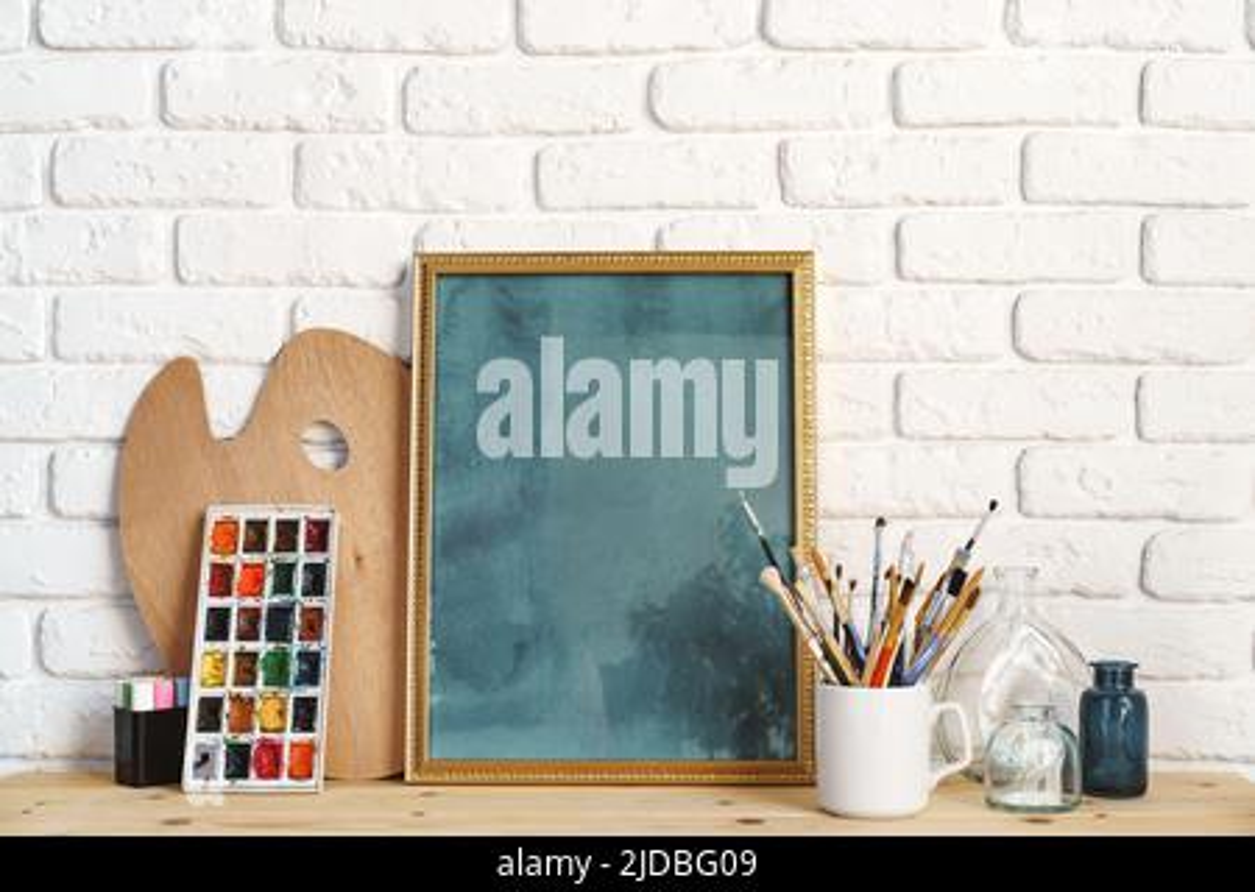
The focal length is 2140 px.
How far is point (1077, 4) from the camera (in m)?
1.597
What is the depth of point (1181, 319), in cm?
159.1
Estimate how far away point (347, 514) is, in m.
1.576
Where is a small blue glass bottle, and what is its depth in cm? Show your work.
Location: (1114, 734)
Edge pixels: (1111, 662), (1114, 798)
Size in pixels = √((1114 - 1111)² + (798 - 662)²) = 136 px
True size ≈ 9.5 cm
Depth = focal length × true size / size in pixels = 2140 × 9.5 / 136 = 149.5 cm
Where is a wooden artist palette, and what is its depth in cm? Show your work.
Location: (288, 478)
Edge pixels: (188, 360), (389, 773)
Size in pixels = √((389 - 188)² + (773 - 360)²) = 459 px
True size ≈ 33.9 cm
Depth = focal length × true size / size in pixels = 2140 × 33.9 / 459 = 158.1 cm
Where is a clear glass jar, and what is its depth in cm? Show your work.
Location: (1008, 667)
Edge pixels: (969, 773), (1036, 570)
Size in pixels = √((1036 - 969)² + (773 - 570)²) = 214 px
True size ≈ 15.4 cm
Depth = focal length × true size / size in pixels = 2140 × 15.4 / 214 = 154.0 cm
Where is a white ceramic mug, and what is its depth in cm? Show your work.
Location: (879, 748)
Edge pixels: (818, 767), (966, 726)
Size in pixels = √((966 - 818)² + (767 - 726)²) = 154 px
True size ≈ 10.2 cm
Depth = focal length × true size / size in pixels = 2140 × 10.2 / 154 = 141.7 cm
